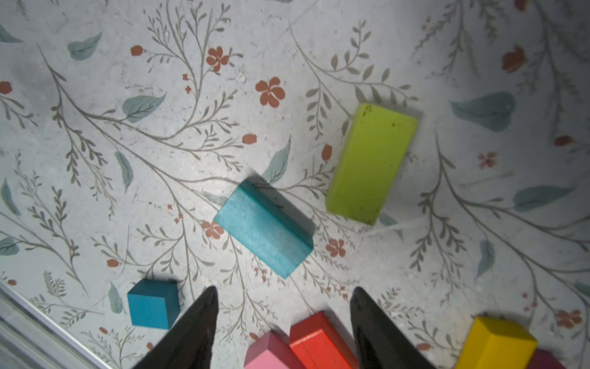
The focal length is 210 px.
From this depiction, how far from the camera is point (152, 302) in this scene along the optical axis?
153 mm

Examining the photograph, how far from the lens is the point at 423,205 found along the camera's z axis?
131 millimetres

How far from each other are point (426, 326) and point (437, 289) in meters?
0.030

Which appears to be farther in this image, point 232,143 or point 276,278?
point 276,278

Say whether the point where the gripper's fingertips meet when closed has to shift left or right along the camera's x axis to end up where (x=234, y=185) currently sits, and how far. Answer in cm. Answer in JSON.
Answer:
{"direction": "left", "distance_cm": 3.6}

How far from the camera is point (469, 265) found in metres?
0.138

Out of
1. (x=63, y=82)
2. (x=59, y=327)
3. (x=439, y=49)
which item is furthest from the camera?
(x=59, y=327)

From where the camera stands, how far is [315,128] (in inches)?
4.98

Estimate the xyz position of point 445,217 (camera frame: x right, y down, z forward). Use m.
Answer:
(0.102, 0.022, 0.132)

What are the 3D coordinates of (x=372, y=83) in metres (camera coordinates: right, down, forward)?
(0.049, -0.051, 0.118)

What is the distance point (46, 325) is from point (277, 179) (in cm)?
25.4

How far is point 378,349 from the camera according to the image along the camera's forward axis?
0.226 feet

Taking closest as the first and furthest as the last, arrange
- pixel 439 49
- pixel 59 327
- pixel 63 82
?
pixel 439 49
pixel 63 82
pixel 59 327

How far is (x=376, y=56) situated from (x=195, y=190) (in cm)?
13.5

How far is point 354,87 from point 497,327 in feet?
0.577

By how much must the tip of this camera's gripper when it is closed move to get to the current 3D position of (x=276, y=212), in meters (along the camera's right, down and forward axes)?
(-0.007, -0.032, 0.037)

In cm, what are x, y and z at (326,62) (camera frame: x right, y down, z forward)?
(2.3, -6.2, 11.7)

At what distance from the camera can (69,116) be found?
0.454 ft

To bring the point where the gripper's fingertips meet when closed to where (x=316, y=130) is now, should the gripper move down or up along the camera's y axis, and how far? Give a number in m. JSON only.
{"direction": "up", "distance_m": 0.079}

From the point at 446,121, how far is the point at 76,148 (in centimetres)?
23.9

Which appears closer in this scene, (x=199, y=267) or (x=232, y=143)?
(x=232, y=143)

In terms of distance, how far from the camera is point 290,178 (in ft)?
0.443

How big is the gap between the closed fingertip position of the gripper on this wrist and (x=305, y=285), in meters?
0.063

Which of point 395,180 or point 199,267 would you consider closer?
point 395,180

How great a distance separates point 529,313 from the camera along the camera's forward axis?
142 mm

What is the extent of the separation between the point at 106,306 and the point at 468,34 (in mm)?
310

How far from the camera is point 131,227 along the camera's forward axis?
15.5 centimetres
